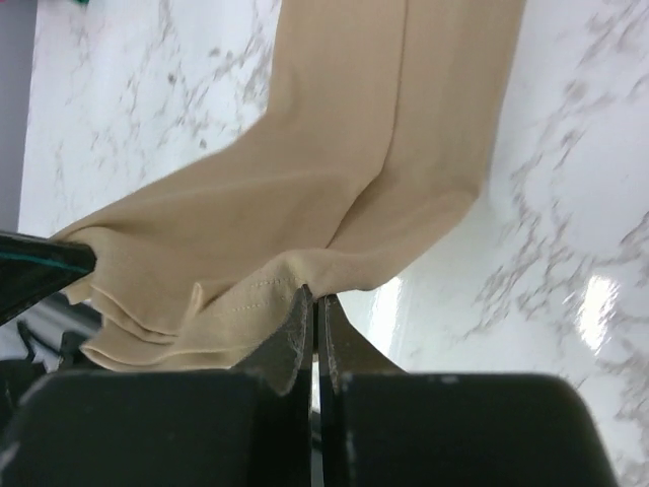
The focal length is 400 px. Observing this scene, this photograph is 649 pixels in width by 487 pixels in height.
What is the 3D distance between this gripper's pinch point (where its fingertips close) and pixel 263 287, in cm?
2.5

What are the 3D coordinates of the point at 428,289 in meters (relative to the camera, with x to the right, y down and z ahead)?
(0.080, 0.034, 0.301)

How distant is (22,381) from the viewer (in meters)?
0.380

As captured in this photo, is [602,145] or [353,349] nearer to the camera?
[353,349]

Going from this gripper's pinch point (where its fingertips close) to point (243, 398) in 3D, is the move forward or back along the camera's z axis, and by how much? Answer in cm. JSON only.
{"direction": "back", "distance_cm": 11.6}

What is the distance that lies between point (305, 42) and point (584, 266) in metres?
0.272

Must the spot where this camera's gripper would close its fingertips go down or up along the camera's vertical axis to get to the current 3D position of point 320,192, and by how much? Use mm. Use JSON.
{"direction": "up", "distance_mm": 59}

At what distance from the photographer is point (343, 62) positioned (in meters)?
0.319

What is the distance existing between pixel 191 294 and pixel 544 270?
224 mm

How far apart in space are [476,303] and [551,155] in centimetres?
11.2

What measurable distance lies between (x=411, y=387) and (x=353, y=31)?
335 mm

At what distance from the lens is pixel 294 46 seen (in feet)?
1.110

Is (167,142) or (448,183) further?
(167,142)

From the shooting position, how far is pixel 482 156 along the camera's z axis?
0.911ft

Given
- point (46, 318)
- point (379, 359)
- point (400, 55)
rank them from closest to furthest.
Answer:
point (379, 359) → point (400, 55) → point (46, 318)

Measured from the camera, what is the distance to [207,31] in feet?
1.310

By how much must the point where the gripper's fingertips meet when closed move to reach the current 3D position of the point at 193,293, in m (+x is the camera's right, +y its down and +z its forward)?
(-0.060, 0.003, 0.040)

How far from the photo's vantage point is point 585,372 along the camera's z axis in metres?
0.254

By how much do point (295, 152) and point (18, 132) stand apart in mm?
498

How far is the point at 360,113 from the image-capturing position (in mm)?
311

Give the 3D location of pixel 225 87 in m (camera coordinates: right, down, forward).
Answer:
(-0.096, -0.155, 0.389)

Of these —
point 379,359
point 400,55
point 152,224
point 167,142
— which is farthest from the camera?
point 167,142

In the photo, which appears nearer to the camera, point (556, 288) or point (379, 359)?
point (379, 359)

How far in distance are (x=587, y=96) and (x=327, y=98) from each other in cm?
18.3

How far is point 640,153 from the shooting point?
239 mm

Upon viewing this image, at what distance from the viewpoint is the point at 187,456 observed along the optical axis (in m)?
0.030

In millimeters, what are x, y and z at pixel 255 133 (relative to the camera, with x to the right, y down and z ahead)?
(-58, -95, 338)
